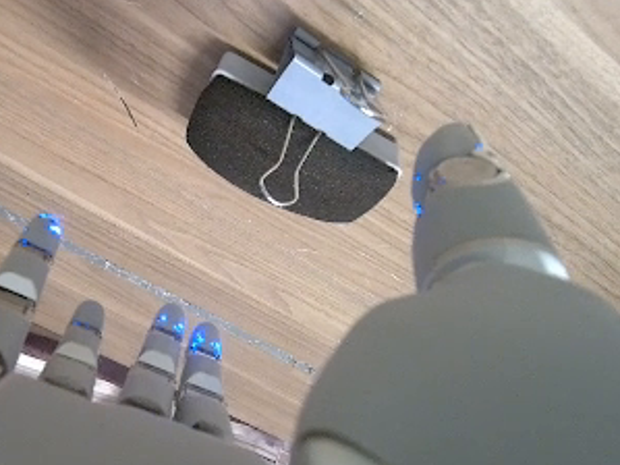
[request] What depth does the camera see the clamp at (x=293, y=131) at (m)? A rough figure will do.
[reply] 0.24 m.
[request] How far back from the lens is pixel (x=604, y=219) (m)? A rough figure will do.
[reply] 0.31 m.
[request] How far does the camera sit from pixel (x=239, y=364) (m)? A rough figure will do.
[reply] 0.55 m.
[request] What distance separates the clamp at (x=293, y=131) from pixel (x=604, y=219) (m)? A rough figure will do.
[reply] 0.18 m.
